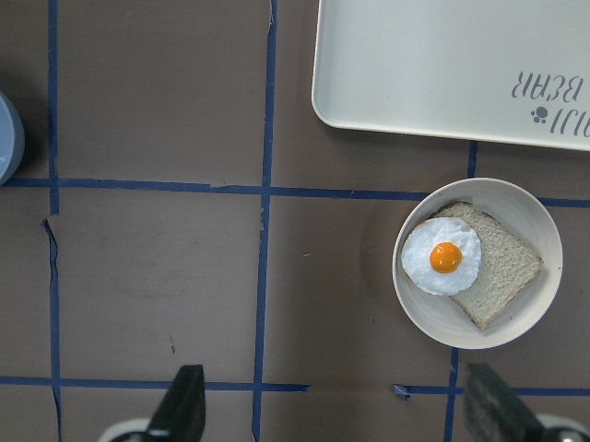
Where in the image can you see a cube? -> I don't see the cube anywhere in the frame.
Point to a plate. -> 429,313
